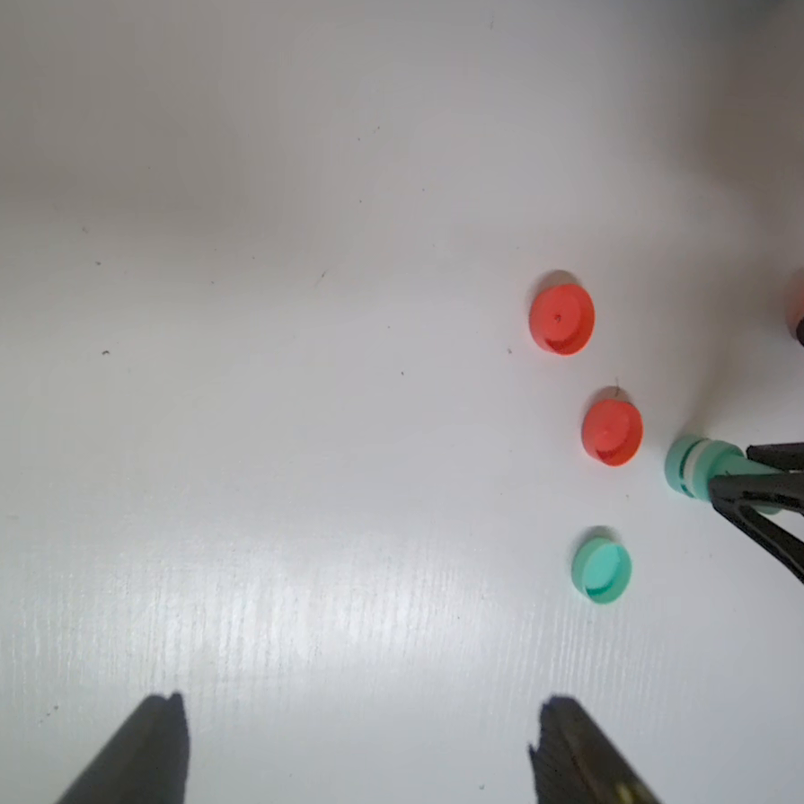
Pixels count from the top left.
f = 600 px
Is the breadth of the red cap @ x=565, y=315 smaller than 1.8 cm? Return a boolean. False
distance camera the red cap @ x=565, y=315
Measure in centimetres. 24.4
